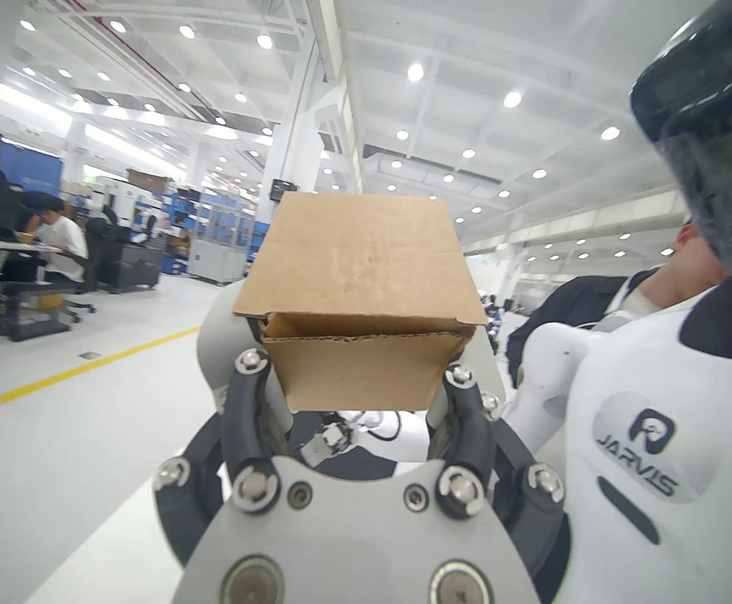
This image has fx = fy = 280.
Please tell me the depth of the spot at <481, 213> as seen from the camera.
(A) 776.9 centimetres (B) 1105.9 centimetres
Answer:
(A)
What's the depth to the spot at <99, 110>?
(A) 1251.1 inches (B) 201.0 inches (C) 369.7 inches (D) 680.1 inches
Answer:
(B)
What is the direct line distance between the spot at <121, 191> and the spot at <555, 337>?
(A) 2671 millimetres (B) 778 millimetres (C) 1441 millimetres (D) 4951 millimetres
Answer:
(D)
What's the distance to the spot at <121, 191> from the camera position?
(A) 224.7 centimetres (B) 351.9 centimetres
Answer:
(B)
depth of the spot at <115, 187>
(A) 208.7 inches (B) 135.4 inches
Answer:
(B)
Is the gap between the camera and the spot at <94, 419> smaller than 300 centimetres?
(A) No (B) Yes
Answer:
(B)
